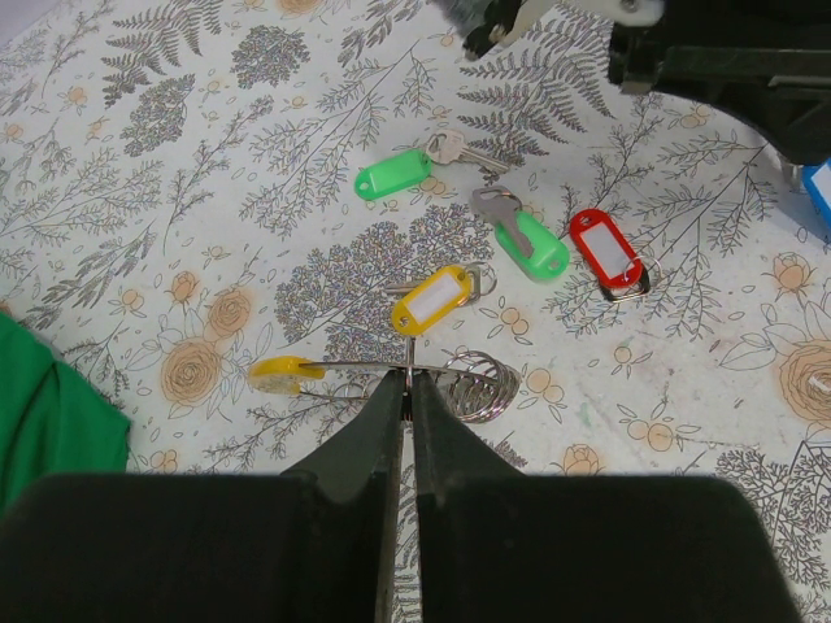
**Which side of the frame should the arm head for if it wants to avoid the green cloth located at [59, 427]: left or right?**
right

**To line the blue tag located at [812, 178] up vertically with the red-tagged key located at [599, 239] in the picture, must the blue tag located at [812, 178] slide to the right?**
no

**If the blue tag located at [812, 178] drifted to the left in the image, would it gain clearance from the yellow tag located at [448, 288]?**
no

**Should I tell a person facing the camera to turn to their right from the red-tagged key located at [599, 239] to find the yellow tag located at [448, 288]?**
yes

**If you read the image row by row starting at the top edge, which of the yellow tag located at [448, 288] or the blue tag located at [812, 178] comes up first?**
the blue tag

